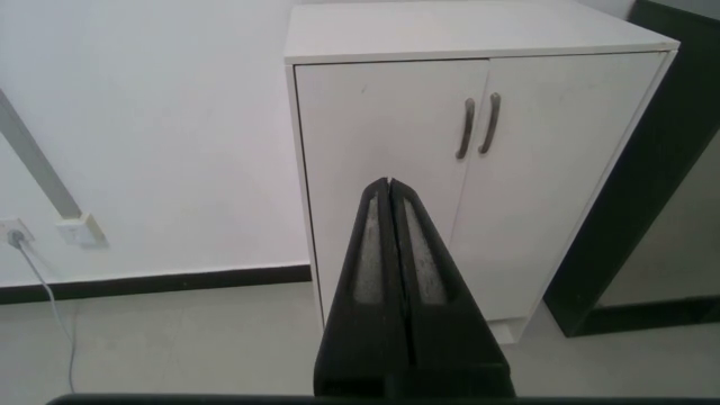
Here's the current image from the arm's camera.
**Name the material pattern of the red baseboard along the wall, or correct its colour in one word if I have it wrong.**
Black

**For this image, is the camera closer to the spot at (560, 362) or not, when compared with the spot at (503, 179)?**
Nope.

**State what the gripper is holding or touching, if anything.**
The gripper is closed and isn't holding anything.

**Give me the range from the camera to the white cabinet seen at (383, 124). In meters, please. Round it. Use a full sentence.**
Measured from the camera, the white cabinet seen at (383, 124) is 0.48 metres away.

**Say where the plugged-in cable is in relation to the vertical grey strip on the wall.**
The cable is plugged in to the left of the bottom end of the grey strip.

